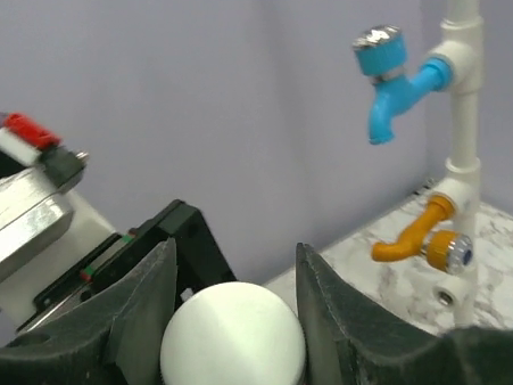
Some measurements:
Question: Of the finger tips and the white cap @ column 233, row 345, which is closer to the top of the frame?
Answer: the finger tips

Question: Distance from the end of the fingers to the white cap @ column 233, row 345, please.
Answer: 3.9 cm

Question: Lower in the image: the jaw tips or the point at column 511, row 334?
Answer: the point at column 511, row 334

